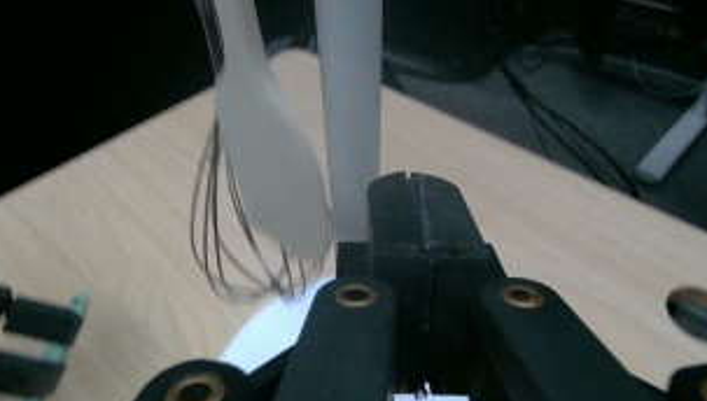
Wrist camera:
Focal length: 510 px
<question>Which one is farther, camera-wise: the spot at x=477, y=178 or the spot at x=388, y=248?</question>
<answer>Looks like the spot at x=477, y=178.</answer>
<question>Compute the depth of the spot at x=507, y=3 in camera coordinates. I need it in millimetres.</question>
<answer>I'd estimate 1759 mm.</answer>
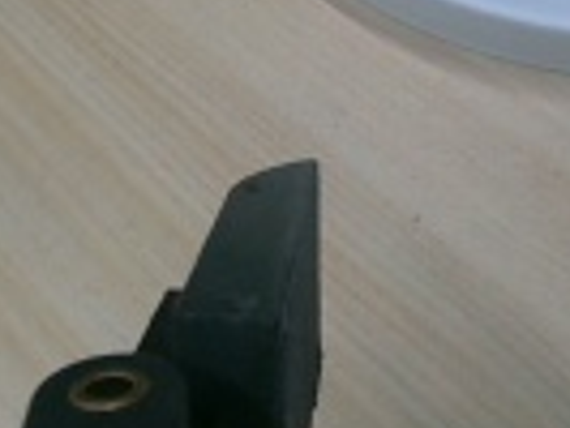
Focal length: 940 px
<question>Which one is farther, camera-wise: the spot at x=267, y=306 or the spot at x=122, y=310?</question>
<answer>Looks like the spot at x=122, y=310.</answer>
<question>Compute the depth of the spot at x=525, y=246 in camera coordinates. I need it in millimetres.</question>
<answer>I'd estimate 158 mm.</answer>
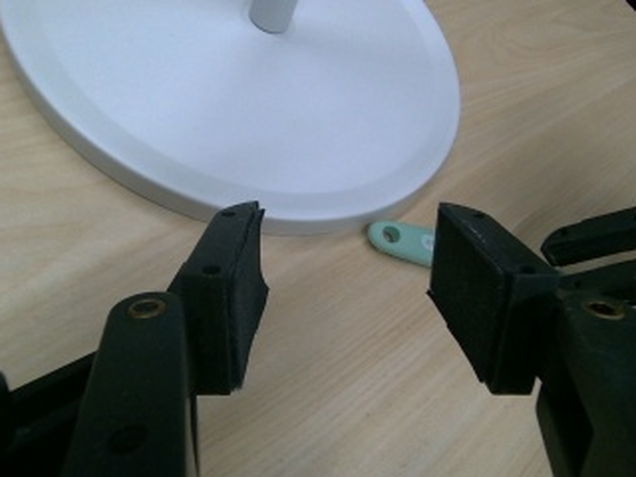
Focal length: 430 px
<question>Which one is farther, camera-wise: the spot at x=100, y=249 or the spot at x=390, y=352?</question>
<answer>Looks like the spot at x=390, y=352.</answer>
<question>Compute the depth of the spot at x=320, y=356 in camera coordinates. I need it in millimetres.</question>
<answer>I'd estimate 154 mm.</answer>
